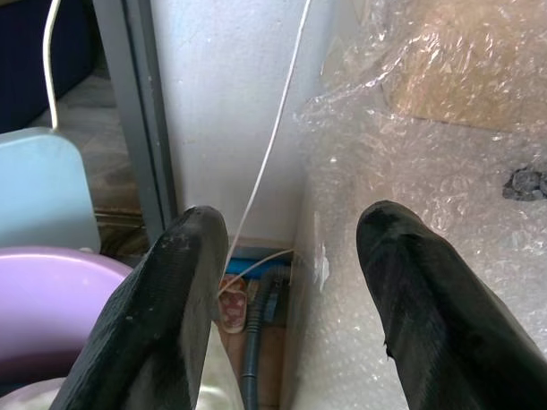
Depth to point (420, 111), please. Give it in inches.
6.6 in.
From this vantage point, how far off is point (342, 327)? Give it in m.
0.276 m.
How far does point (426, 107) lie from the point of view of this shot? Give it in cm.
16.7 cm.
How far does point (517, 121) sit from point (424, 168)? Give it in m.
0.043 m.
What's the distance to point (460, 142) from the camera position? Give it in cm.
16.9 cm.
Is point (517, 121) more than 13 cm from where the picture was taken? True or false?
True.
